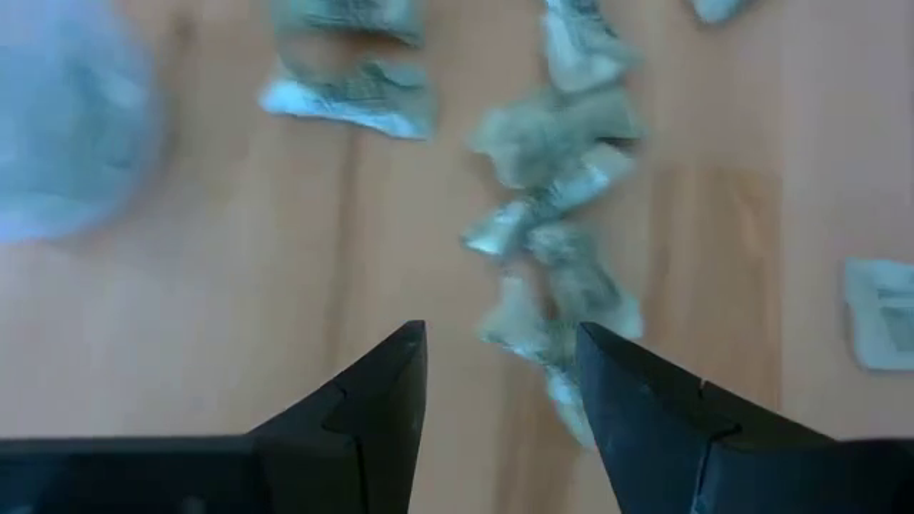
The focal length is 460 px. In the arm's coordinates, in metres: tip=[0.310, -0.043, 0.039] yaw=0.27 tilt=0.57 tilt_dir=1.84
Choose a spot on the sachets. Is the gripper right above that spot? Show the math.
Sachets: at (550, 214)
Spot straight below the gripper: (493, 348)
Error right in the image ≈ 0.018 m
Error up in the image ≈ 0.040 m
Image right, in the arm's axes = (cos(yaw), sin(yaw)) = (cos(0.27), sin(0.27)) = (0.964, 0.267)
Image up, in the arm's axes = (-sin(yaw), cos(yaw)) = (-0.267, 0.964)
Move = error right × image right + error up × image up = 0.018 × (0.964, 0.267) + 0.040 × (-0.267, 0.964) = (0.007, 0.043) m
Target = tip + move = (0.310, -0.043) + (0.007, 0.043) = (0.317, 0.000) m
Length of the move = √(0.007² + 0.043²) = 0.044 m
Lined up (within 0.02 m)? 0.044 ≥ 0.02, so no
